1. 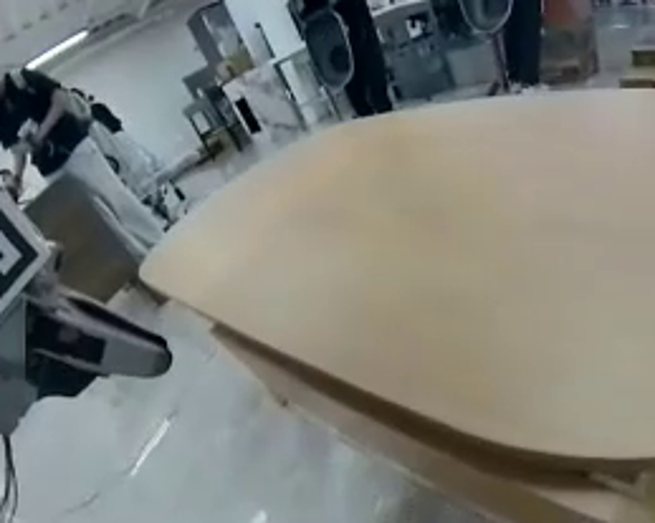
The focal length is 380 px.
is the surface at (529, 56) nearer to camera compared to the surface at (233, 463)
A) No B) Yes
A
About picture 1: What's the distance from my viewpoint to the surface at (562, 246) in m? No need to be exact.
0.2 m.
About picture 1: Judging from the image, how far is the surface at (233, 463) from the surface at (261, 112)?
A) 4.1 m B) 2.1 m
A
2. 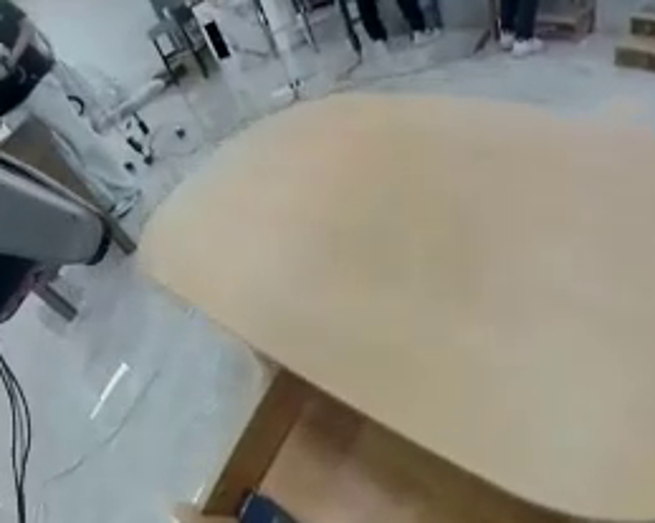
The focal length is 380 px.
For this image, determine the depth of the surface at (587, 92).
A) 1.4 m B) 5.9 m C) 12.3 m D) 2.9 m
A
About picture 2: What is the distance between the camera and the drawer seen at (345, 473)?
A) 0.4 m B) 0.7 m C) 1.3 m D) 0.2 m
A
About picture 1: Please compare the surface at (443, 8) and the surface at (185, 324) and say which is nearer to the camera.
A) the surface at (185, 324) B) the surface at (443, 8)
A
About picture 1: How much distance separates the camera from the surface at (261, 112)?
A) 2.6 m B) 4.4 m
B
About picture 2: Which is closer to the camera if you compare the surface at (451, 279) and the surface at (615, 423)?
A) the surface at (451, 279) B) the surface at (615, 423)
B
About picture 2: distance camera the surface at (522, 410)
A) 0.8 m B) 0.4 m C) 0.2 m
C
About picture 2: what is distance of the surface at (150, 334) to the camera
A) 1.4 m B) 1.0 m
A
